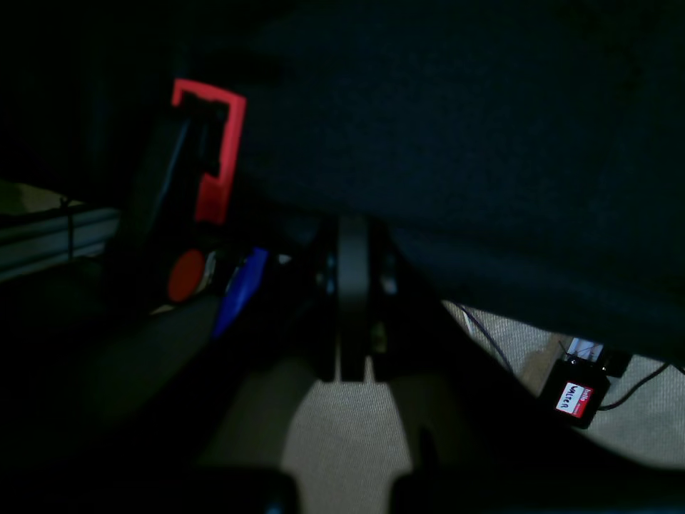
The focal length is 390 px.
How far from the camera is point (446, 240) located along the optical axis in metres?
0.154

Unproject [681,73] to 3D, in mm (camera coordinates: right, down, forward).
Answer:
(107, -58, 119)

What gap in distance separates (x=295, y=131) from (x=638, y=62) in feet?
0.393

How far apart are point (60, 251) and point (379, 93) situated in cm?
51.0

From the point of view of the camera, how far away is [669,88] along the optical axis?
4.77 inches

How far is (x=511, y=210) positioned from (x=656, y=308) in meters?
0.066

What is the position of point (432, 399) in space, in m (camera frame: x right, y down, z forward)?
(0.017, 0.026, 0.071)

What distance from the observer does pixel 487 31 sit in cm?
13.1

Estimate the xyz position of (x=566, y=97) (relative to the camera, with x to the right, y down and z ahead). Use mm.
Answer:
(76, -54, 130)

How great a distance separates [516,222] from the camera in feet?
0.476

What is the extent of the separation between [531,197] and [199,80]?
0.138 meters

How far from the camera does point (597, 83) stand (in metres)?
0.126

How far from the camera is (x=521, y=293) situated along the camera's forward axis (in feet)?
0.502

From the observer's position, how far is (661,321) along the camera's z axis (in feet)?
0.468

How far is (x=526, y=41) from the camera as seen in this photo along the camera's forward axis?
0.422 feet

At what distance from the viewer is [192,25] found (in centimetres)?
15.4

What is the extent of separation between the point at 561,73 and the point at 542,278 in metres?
0.073

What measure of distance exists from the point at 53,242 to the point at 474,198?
0.525 m
